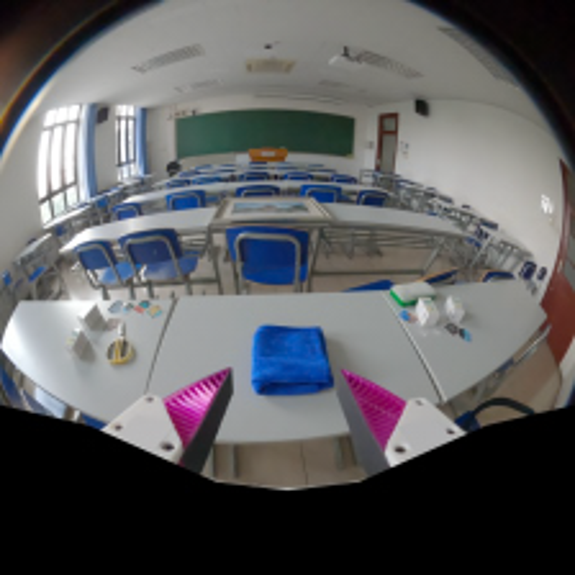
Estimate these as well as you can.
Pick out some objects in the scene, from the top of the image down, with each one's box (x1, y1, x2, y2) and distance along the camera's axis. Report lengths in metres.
blue curtain: [136, 108, 149, 175]; 4.919 m
green chalkboard: [177, 110, 354, 159]; 5.342 m
brown door: [375, 113, 398, 172]; 4.907 m
blue chair: [236, 185, 280, 198]; 1.795 m
blue chair: [300, 185, 341, 203]; 1.942 m
blue chair: [167, 190, 205, 210]; 1.851 m
framed picture: [213, 195, 331, 223]; 1.280 m
blue chair: [113, 203, 141, 221]; 1.637 m
blue chair: [226, 226, 308, 293]; 1.067 m
blue chair: [118, 228, 198, 298]; 1.090 m
white box: [444, 295, 465, 323]; 0.539 m
white box: [416, 298, 439, 326]; 0.535 m
blue folded towel: [252, 326, 334, 395]; 0.397 m

